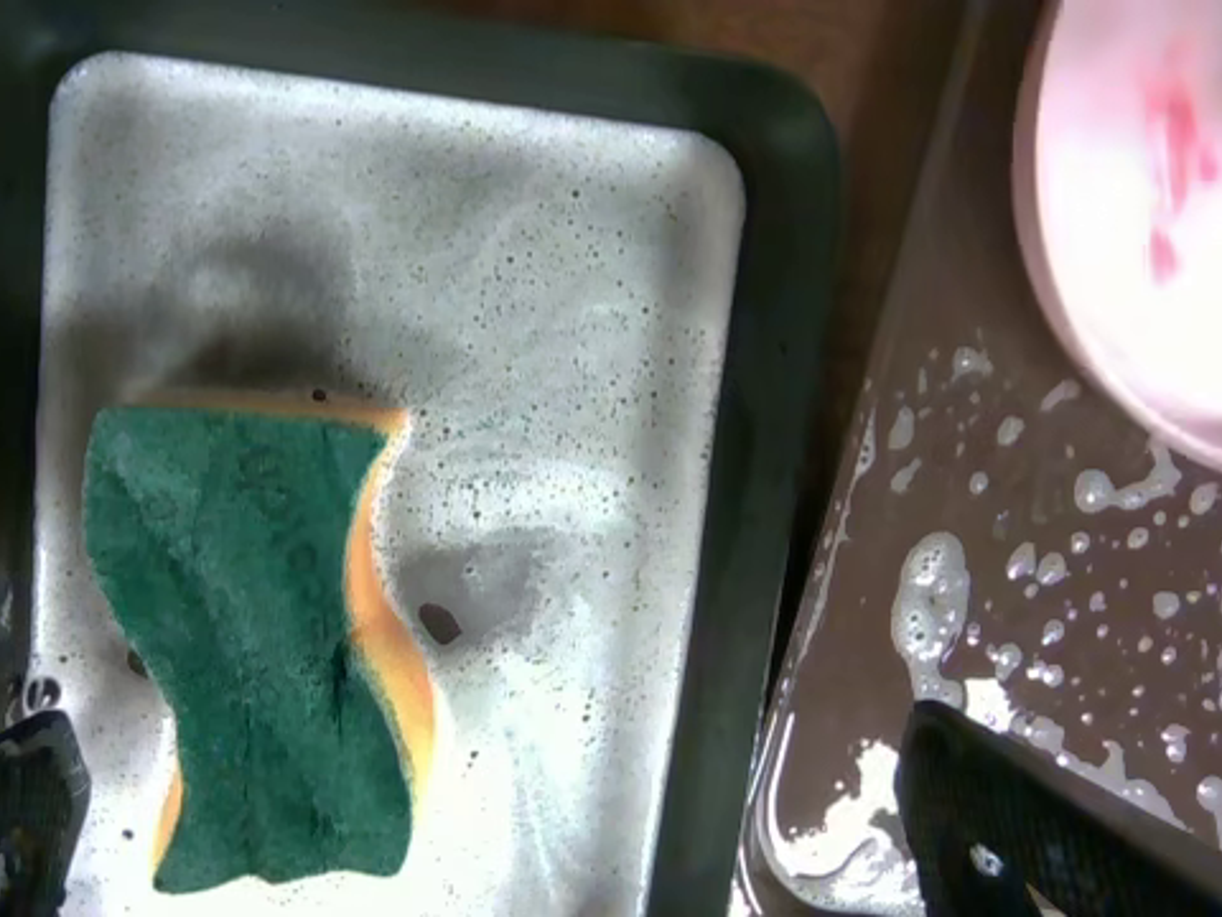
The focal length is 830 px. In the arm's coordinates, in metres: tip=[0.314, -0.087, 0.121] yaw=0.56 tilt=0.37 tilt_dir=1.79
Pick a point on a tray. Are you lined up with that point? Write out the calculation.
Tray: at (622, 85)
Going straight down, the gripper lands at: (432, 530)
Gap right in the image: about 0.048 m
Gap up in the image: about 0.116 m
Image right, in the arm's axes = (cos(yaw), sin(yaw)) = (cos(0.56), sin(0.56)) = (0.847, 0.531)
Image up, in the arm's axes = (-sin(yaw), cos(yaw)) = (-0.531, 0.847)
Move = gap right * image right + gap up * image up = 0.048 * (0.847, 0.531) + 0.116 * (-0.531, 0.847) = (-0.021, 0.124) m
New position = tip + move = (0.314, -0.087) + (-0.021, 0.124) = (0.293, 0.037) m
Length of the move = sqrt((-0.021)^2 + 0.124^2) = 0.126 m
Lined up (within 0.02 m)? 0.126 >= 0.02, so no
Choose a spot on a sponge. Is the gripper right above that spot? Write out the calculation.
Sponge: at (225, 492)
Going straight down, the gripper lands at: (432, 530)
Gap right in the image: about -0.047 m
Gap up in the image: about 0.016 m
Image right, in the arm's axes = (cos(yaw), sin(yaw)) = (cos(0.56), sin(0.56)) = (0.847, 0.531)
Image up, in the arm's axes = (-sin(yaw), cos(yaw)) = (-0.531, 0.847)
Move = gap right * image right + gap up * image up = -0.047 * (0.847, 0.531) + 0.016 * (-0.531, 0.847) = (-0.048, -0.011) m
New position = tip + move = (0.314, -0.087) + (-0.048, -0.011) = (0.266, -0.098) m
Length of the move = sqrt((-0.048)^2 + (-0.011)^2) = 0.049 m
Lined up (within 0.02 m)? 0.049 >= 0.02, so no
